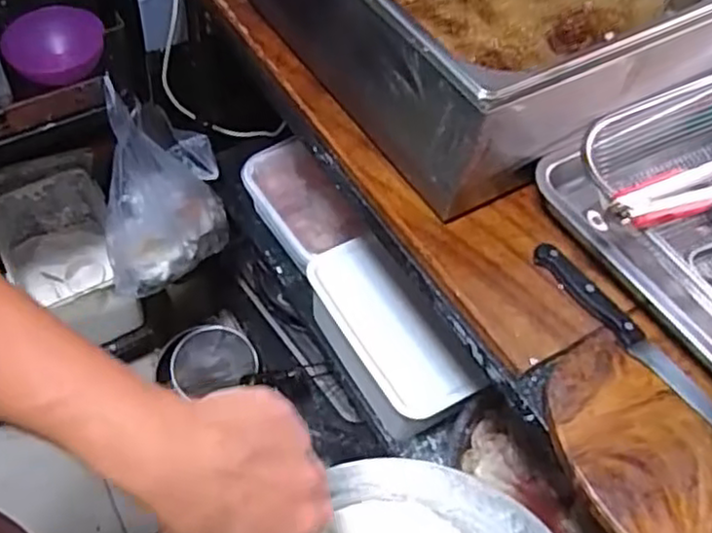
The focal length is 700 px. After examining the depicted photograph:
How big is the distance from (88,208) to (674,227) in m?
1.170

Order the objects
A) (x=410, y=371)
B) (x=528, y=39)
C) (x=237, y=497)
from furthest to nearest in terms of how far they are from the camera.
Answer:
(x=410, y=371)
(x=528, y=39)
(x=237, y=497)

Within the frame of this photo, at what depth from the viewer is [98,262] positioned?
1501 millimetres

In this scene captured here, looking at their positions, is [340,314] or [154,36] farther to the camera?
[154,36]

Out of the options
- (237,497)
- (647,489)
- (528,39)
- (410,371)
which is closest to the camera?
(237,497)

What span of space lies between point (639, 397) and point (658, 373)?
1.27 inches

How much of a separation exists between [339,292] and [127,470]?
639 millimetres

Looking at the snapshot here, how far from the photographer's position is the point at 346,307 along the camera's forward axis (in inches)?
38.83

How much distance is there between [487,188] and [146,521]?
3.351 feet

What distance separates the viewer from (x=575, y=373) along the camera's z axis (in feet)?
2.058

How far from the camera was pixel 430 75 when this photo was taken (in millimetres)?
614

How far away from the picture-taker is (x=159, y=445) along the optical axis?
14.67 inches

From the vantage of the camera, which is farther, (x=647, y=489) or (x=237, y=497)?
(x=647, y=489)

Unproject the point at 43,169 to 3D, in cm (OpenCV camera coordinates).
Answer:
(-64.1, -19.8, 134.8)

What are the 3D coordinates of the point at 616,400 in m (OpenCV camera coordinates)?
(0.211, 0.110, 0.616)

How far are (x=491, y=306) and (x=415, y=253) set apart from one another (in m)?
0.088

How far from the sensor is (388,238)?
0.722 meters

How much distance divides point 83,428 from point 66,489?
1095mm

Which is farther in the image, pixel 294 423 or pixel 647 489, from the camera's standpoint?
pixel 647 489

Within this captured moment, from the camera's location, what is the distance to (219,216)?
48.42 inches

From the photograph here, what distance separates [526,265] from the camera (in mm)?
684

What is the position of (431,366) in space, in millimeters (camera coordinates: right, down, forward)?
(93, 127, 926)

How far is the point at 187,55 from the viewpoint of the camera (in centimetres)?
113.6
